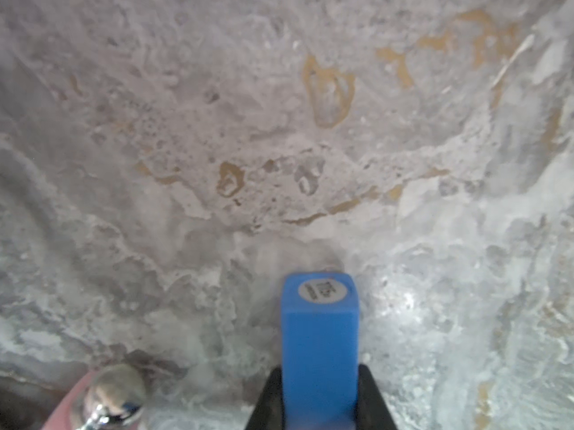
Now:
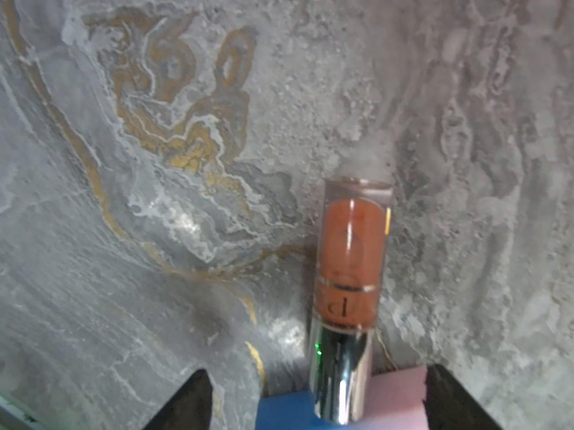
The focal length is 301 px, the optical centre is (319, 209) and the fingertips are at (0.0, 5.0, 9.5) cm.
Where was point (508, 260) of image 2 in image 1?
[52, 186]
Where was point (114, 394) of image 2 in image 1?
out of view
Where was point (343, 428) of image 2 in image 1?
out of view
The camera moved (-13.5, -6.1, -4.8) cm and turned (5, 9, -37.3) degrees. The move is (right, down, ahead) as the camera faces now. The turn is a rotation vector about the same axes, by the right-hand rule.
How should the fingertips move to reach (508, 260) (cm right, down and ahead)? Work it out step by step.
Same point in image 1: (52, 186)
Lens distortion: small
Without the rotation = (52, 186) rotated by (-5, -9, 37.3) degrees = (41, 16)
Disparity in x = 41 - 508 = -467 px
Pixels from centre = 41 - 319 = -278 px
Depth = (focal length · move right - pixels from centre · move ahead) / disparity = (301 · (-13.5) - (-278) · (-4.8)) / (-467) = (-4063.5 - 1334.4) / (-467) = -5397.9 / (-467) = 11.6 cm
Right of the camera ≈ 7.4 cm
Down from the camera ≈ 1.8 cm
Offset = (right, down, depth) - fingertips = (7.4, 1.8, 11.6) - (0.0, 5.0, 9.5) = (7.4, -3.2, 2.1) cm
Between the fingers? no
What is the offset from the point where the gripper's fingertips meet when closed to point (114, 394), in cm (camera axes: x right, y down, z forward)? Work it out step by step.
Same point in image 1: out of view, so can't triangulate
Depth ≈ 11.3 cm
Right of the camera ≈ -7.7 cm
Down from the camera ≈ 6.5 cm
Offset = (right, down, depth) - fingertips = (-7.7, 6.5, 11.3) - (0.0, 5.0, 9.5) = (-7.7, 1.5, 1.8) cm
Between the fingers? no
